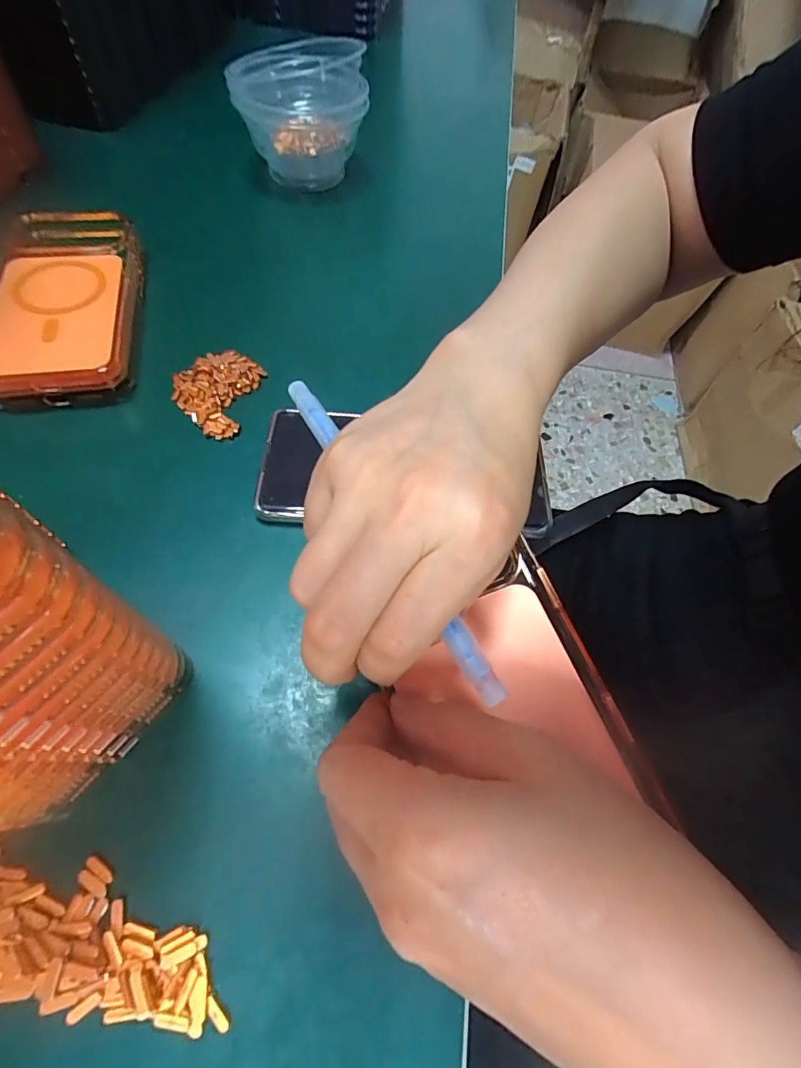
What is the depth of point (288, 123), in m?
0.356
